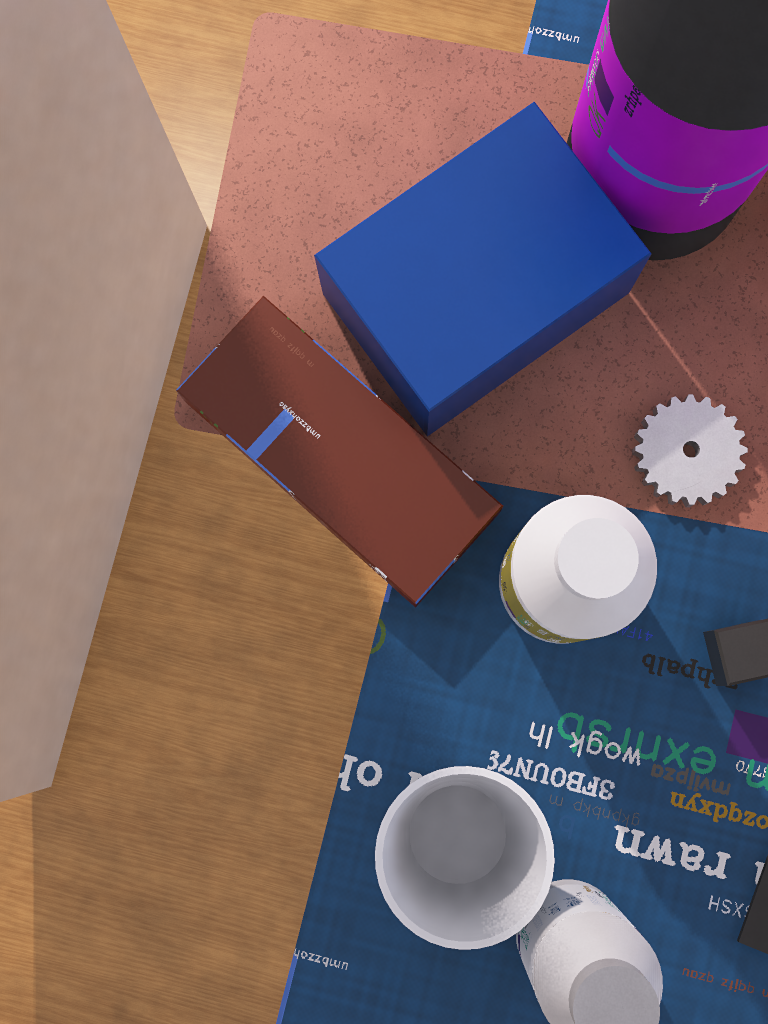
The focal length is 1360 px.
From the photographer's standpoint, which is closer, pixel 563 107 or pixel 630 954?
pixel 630 954

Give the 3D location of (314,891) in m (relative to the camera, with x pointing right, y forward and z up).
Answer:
(-0.031, 0.615, -0.171)

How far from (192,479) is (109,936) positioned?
456 millimetres

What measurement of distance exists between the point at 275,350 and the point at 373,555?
10.3cm

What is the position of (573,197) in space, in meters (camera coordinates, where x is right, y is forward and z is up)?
(0.082, 0.587, 0.136)

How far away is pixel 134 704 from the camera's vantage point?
135.5 cm

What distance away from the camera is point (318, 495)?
0.608 m

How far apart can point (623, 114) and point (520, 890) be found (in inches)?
12.26

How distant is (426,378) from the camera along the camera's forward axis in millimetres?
579

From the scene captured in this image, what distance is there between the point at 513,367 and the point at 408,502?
0.259 feet

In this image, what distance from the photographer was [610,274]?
22.95 inches

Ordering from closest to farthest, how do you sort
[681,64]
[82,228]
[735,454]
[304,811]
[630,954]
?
[681,64], [630,954], [735,454], [82,228], [304,811]

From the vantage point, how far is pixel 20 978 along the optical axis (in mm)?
1326

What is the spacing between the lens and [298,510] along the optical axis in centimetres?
137.6

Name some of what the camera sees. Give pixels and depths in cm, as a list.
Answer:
- cup (464, 857): 61.2 cm
- bottle (589, 960): 49.1 cm

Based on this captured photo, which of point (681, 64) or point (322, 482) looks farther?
point (322, 482)

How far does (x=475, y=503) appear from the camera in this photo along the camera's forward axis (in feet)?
1.988

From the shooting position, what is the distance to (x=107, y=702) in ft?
4.449
